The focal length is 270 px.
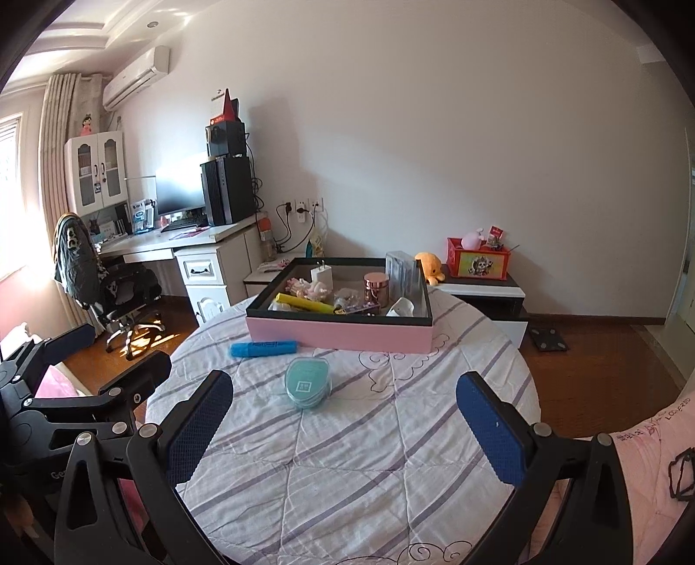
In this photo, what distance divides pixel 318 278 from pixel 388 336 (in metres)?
0.216

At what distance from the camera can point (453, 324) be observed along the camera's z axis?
0.422 metres

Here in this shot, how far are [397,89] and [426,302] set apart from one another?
4.526 ft

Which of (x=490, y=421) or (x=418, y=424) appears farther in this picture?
(x=418, y=424)

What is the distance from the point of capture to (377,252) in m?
1.575

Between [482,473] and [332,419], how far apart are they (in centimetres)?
17.3

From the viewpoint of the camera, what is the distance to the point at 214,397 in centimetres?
8.9

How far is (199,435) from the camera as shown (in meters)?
0.075

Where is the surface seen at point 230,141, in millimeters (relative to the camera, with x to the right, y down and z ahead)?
(-608, -844, 1173)

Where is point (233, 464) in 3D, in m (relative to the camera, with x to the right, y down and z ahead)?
(-0.111, 0.169, 0.217)

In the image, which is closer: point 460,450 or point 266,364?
point 460,450

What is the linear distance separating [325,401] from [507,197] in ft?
5.051

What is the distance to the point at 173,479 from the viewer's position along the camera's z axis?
5.5 centimetres

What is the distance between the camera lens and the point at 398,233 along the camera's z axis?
1498 mm

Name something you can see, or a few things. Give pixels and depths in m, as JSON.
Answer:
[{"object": "red toy box", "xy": [478, 263], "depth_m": 1.268}, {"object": "round table", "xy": [348, 478], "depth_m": 0.208}, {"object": "blue marker", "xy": [264, 349], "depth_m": 0.381}, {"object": "teal round case", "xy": [307, 383], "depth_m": 0.295}, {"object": "copper jar", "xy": [376, 287], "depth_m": 0.469}, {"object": "pink box", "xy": [339, 335], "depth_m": 0.381}]

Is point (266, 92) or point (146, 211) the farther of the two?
point (146, 211)

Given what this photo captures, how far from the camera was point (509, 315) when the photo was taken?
1179 mm

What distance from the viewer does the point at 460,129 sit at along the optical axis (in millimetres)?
1160
